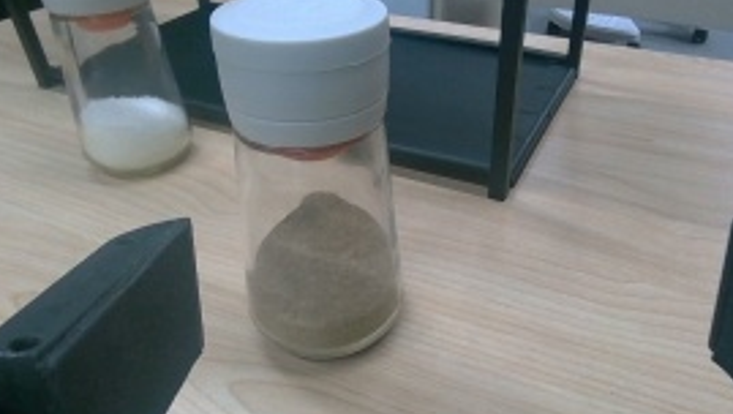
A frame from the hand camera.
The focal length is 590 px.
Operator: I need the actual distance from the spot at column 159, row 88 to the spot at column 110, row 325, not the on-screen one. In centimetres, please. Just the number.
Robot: 38.4
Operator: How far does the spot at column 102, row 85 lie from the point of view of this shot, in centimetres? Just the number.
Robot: 40.2
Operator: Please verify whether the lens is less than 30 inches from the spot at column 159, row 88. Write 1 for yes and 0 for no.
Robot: 1
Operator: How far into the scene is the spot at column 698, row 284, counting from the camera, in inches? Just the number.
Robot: 12.7
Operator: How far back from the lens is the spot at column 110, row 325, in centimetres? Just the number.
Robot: 7.1
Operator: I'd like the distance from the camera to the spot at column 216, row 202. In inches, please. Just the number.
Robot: 15.8
